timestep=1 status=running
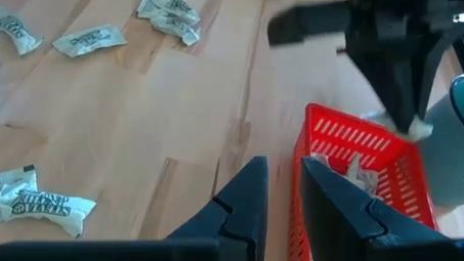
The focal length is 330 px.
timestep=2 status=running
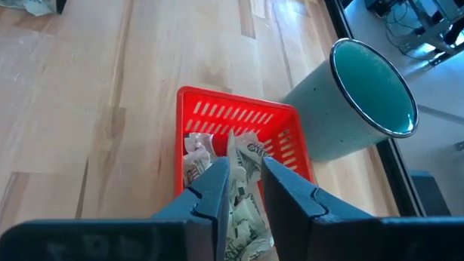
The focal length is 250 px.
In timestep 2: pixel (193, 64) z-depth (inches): 10.8
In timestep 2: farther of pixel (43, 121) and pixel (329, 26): pixel (329, 26)
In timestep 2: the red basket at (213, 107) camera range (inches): 8.2
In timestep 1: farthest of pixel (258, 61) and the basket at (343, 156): pixel (258, 61)
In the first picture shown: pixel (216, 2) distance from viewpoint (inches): 16.8
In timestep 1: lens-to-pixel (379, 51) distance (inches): 8.2
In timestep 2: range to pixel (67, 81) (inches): 8.1
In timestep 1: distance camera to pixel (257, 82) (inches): 14.3
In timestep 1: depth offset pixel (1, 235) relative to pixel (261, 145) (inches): -3.7
